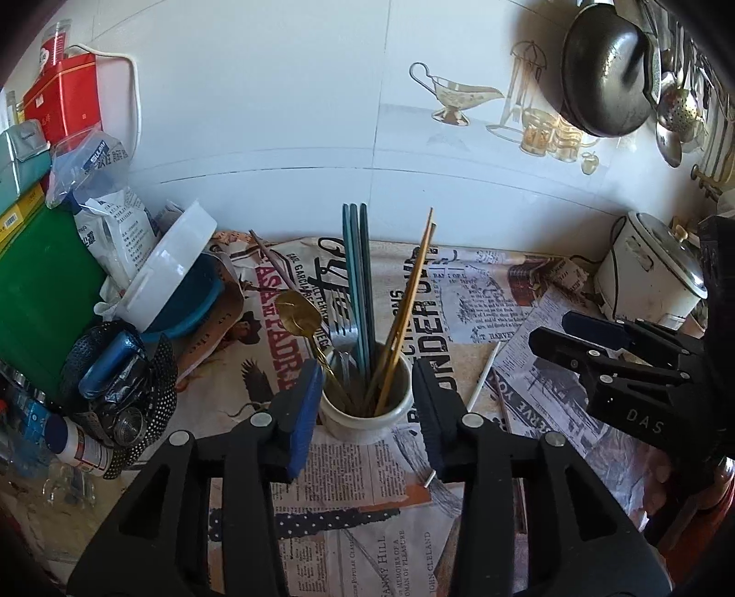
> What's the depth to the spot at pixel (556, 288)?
48.7 cm
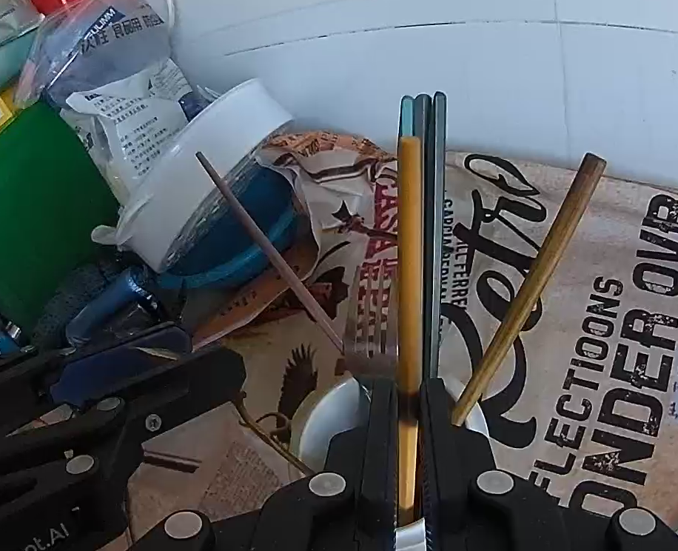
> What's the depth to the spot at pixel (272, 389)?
34.6 cm
